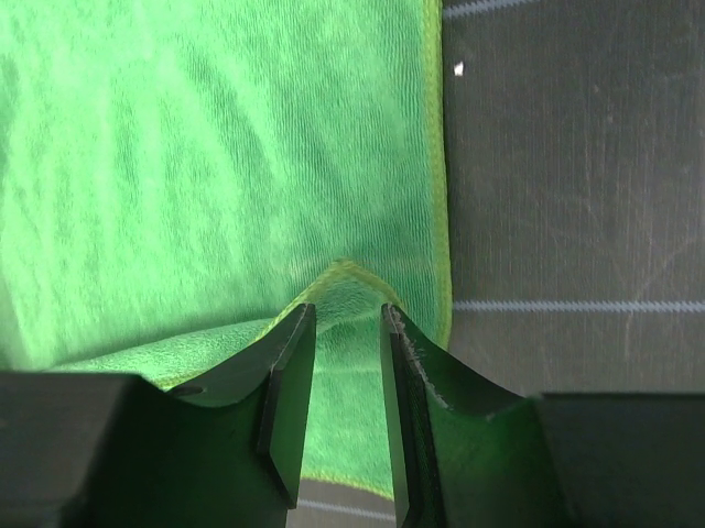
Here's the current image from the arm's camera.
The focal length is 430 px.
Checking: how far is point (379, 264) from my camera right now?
6.8 inches
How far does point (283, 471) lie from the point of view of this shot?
3.3 inches
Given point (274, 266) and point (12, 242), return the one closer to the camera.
point (274, 266)
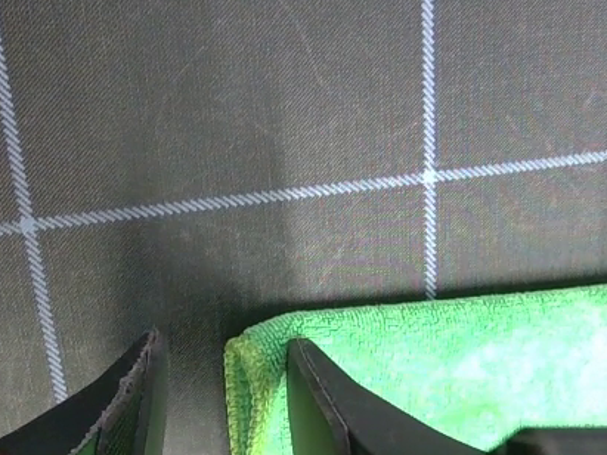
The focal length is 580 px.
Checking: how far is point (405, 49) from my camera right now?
6.0 inches
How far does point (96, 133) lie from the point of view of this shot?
5.3 inches
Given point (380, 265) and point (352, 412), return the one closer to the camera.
point (352, 412)
